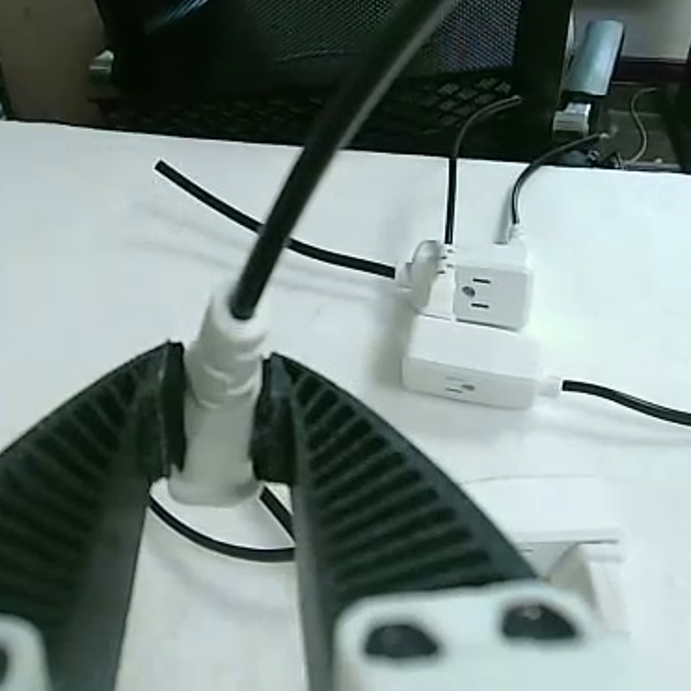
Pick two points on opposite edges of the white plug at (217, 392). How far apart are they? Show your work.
True size: about 1.1 cm
Endpoints: (185, 391), (259, 394)
Size in pixels = sqrt((259 - 185)^2 + (394 - 391)^2) = 74 px
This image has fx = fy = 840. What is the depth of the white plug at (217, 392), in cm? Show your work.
Distance = focal length * true size / size in pixels = 840 * 1.1 / 74 = 12.5 cm
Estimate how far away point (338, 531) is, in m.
0.093
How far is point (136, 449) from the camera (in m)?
0.111
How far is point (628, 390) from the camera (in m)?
0.316
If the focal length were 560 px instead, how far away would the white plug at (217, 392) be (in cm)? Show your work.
Distance = focal length * true size / size in pixels = 560 * 1.1 / 74 = 8.3 cm
